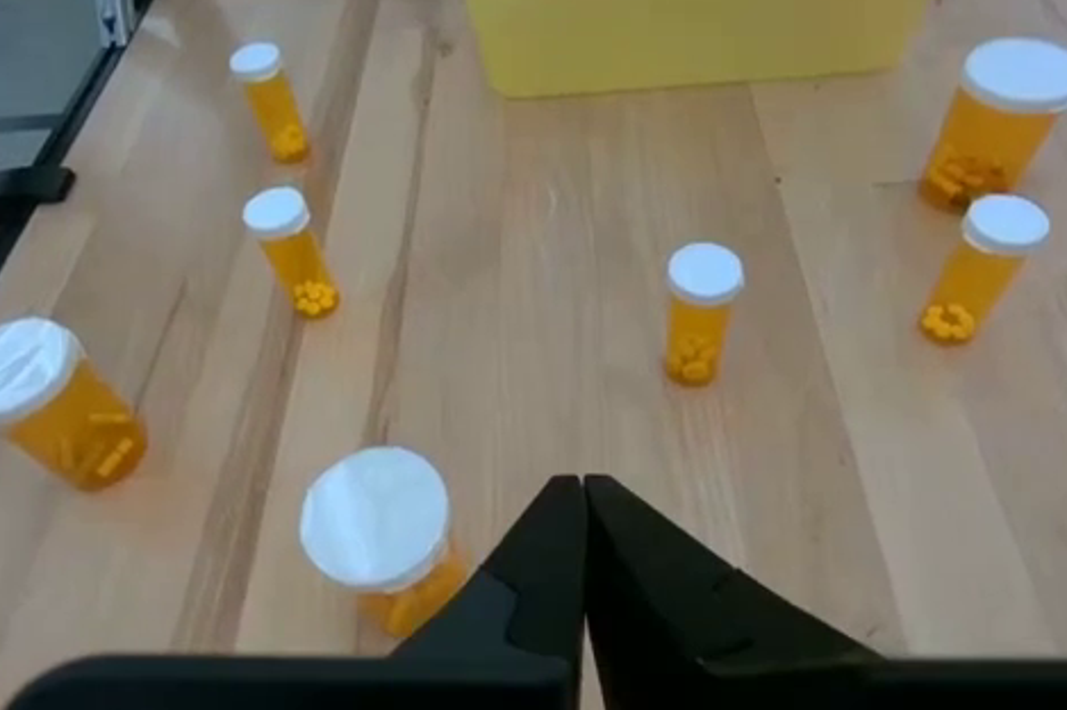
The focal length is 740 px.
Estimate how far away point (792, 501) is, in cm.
27.5
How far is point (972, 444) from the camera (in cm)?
28.0
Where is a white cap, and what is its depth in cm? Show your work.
Position in the image: (374, 510)
Endpoints: (301, 518), (447, 518)
Apparent span = 447 - 301 = 146 px
Physical span ≈ 4.4 cm
Distance = focal length · physical span / apparent span = 740 · 4.4 / 146 = 22.3 cm
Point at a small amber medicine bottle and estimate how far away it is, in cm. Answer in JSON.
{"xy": [1020, 87], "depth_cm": 29.7}
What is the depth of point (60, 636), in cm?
27.6
